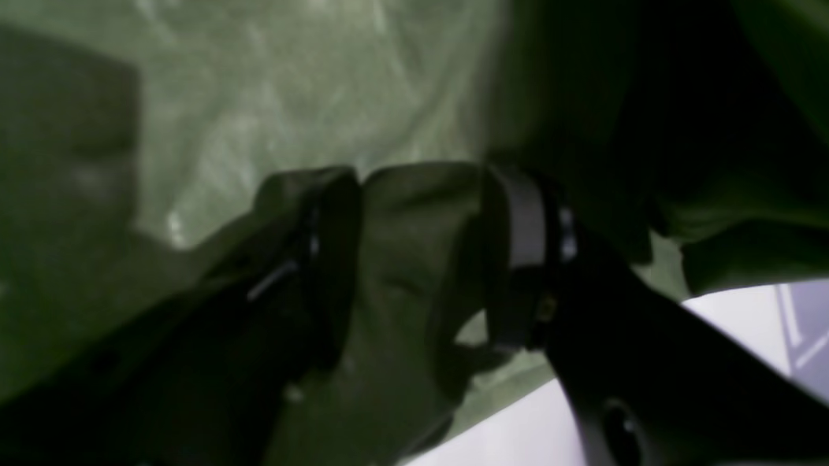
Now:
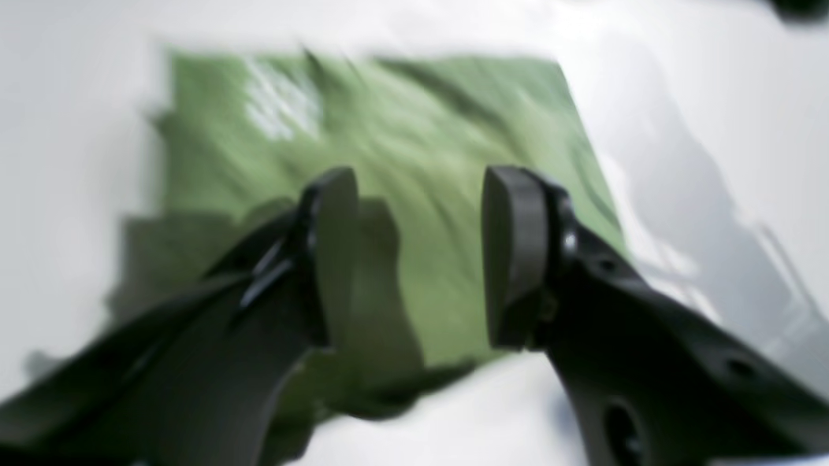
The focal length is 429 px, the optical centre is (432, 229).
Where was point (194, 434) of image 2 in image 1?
on the gripper
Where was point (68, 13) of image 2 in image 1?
out of view
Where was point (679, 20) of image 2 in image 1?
out of view
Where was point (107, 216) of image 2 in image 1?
out of view
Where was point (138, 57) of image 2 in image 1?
out of view
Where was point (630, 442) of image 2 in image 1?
on the gripper
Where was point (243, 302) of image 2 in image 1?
on the gripper
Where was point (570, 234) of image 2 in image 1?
on the gripper
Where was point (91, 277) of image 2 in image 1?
out of view
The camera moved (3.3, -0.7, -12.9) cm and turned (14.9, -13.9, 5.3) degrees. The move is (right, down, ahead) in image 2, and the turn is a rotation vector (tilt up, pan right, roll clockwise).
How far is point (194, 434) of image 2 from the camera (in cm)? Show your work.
In image 1: it moves with the camera, so can't triangulate
Depth by eye ≈ 6.1 cm
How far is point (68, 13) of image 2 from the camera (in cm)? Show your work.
In image 1: out of view, so can't triangulate
Depth by eye ≈ 23.5 cm
